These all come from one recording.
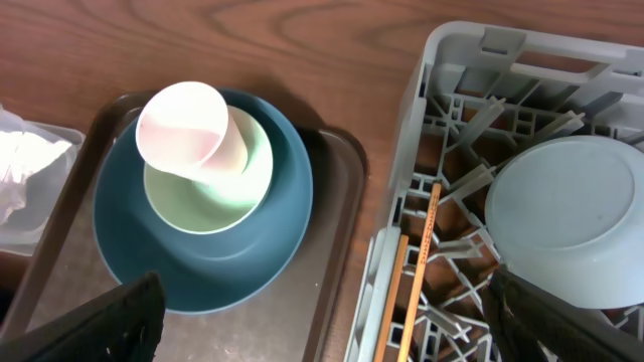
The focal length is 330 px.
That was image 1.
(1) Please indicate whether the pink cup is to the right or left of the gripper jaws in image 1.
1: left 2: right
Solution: 1
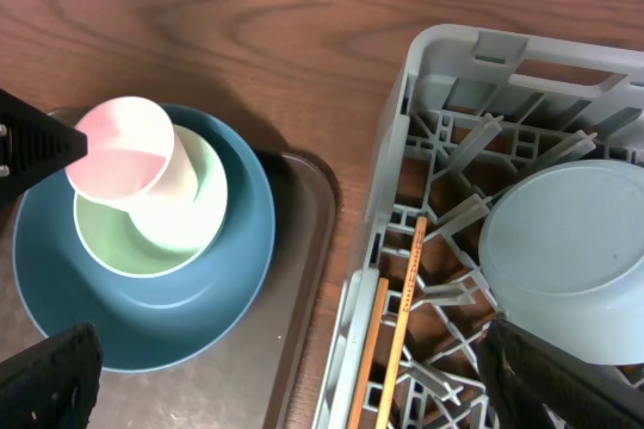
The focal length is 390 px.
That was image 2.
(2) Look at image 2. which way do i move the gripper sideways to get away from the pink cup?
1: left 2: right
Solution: 2
